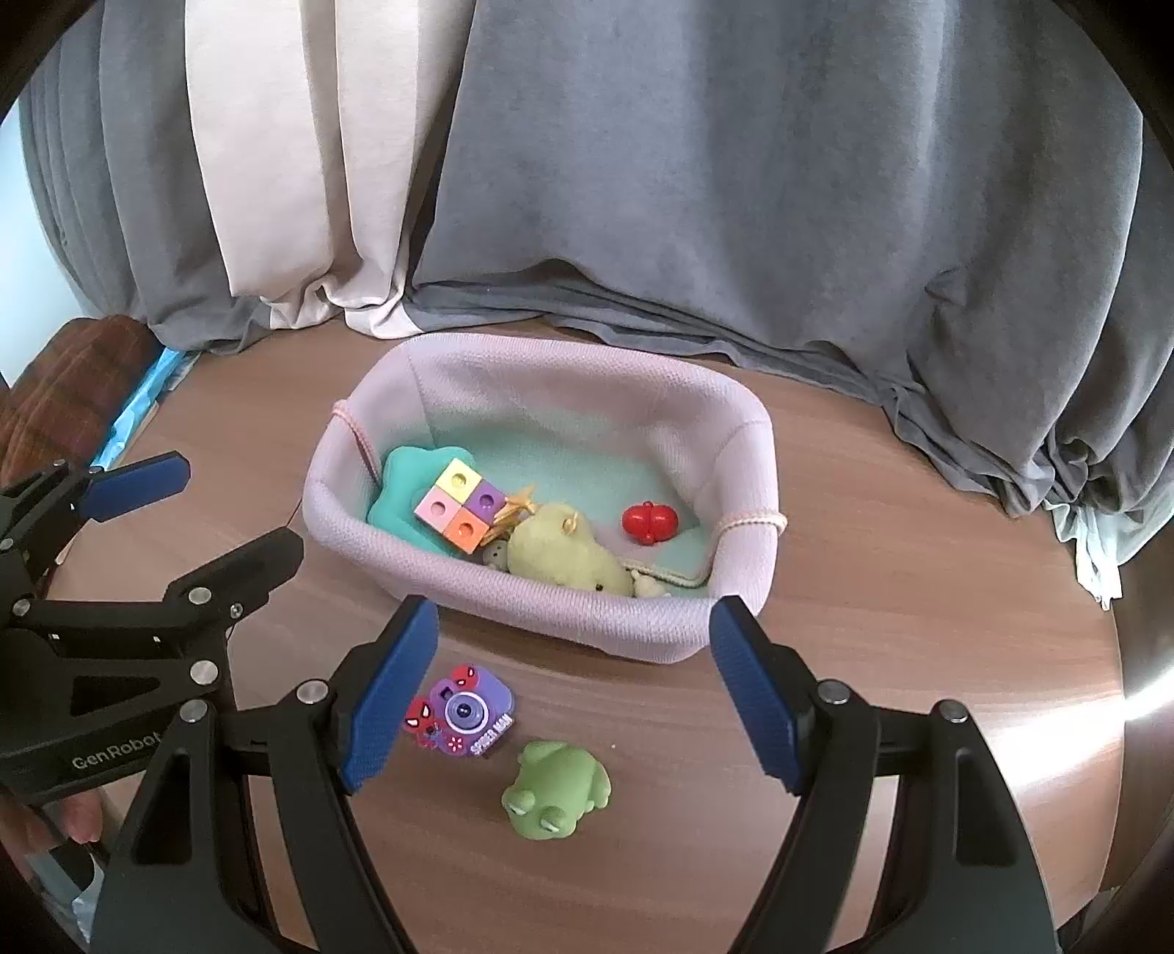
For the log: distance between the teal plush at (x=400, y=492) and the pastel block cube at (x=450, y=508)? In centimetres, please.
Looks like 3.2 centimetres.
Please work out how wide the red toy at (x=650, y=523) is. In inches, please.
Around 1.3 inches across.
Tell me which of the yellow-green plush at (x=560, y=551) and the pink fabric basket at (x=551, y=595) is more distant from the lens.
Looks like the yellow-green plush.
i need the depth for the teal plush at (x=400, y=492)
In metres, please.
Somewhere near 0.242 metres.
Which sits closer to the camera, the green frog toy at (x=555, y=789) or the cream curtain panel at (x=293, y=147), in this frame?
The green frog toy is closer to the camera.
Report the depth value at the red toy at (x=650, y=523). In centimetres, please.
26.2 centimetres.
